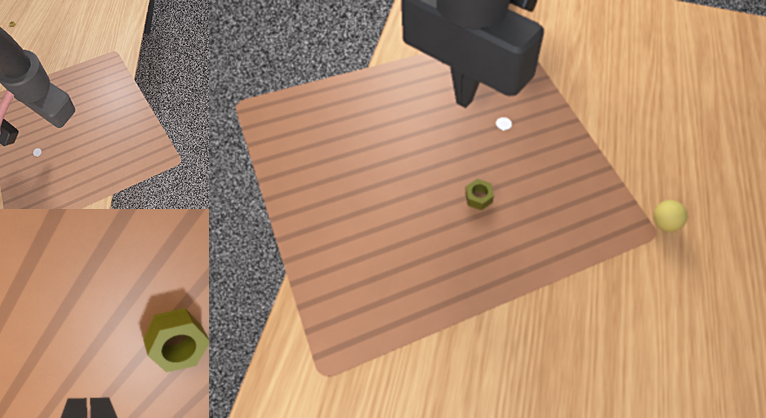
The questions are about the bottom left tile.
The spot at pixel (144, 229) is at a depth of 190 mm.
From the viewpoint of this photo, the spot at pixel (174, 324) is 204 mm away.
From where the picture was taken, the spot at pixel (62, 368) is about 232 mm away.
The nut at (179, 351) has a depth from the camera of 223 mm.
